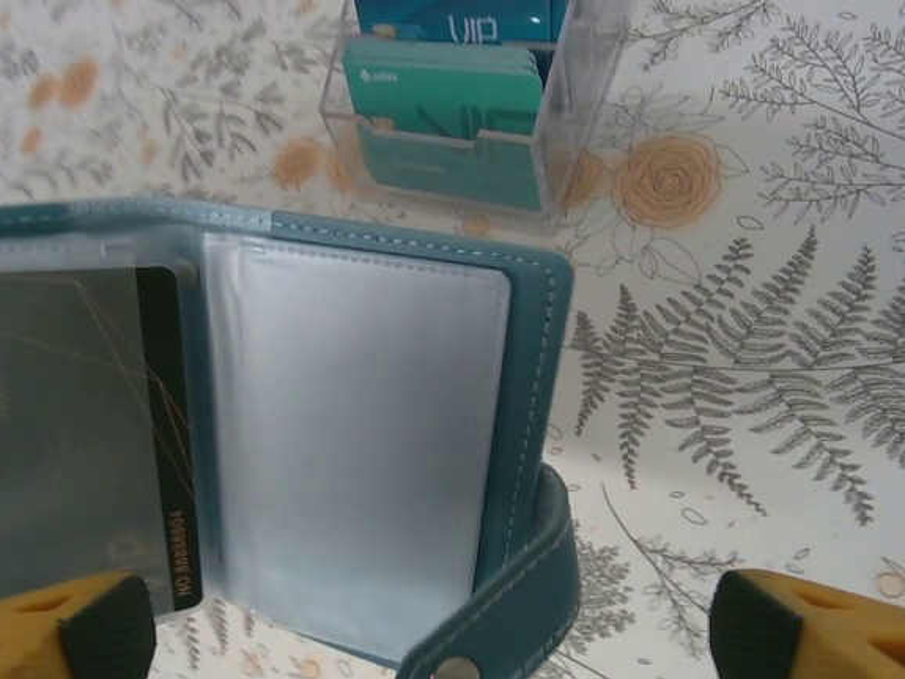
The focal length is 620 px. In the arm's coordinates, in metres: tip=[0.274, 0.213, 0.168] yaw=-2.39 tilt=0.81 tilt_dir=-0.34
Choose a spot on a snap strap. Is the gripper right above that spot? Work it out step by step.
Snap strap: at (507, 630)
Where the gripper would land: (469, 593)
Gap right in the picture ≈ 0.004 m
Gap up in the picture ≈ -0.007 m
Picture right, in the arm's axes = (cos(yaw), sin(yaw)) = (cos(-2.39), sin(-2.39)) = (-0.731, -0.683)
Picture up, in the arm's axes = (-sin(yaw), cos(yaw)) = (0.683, -0.731)
Move = gap right · picture right + gap up · picture up = 0.004 · (-0.731, -0.683) + (-0.007) · (0.683, -0.731) = (-0.008, 0.002) m
New position = tip + move = (0.274, 0.213) + (-0.008, 0.002) = (0.266, 0.215) m
Length of the move = √((-0.008)² + 0.002²) = 0.008 m
Lined up (within 0.02 m)? 0.008 < 0.02, so yes
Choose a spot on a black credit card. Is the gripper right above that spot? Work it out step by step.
Black credit card: at (161, 440)
Where the gripper would land: (469, 593)
Gap right in the picture ≈ -0.063 m
Gap up in the picture ≈ 0.028 m
Picture right, in the arm's axes = (cos(yaw), sin(yaw)) = (cos(-2.39), sin(-2.39)) = (-0.731, -0.683)
Picture up, in the arm's axes = (-sin(yaw), cos(yaw)) = (0.683, -0.731)
Move = gap right · picture right + gap up · picture up = -0.063 · (-0.731, -0.683) + 0.028 · (0.683, -0.731) = (0.065, 0.023) m
New position = tip + move = (0.274, 0.213) + (0.065, 0.023) = (0.339, 0.236) m
Length of the move = √(0.065² + 0.023²) = 0.069 m
Lined up (within 0.02 m)? 0.069 ≥ 0.02, so no
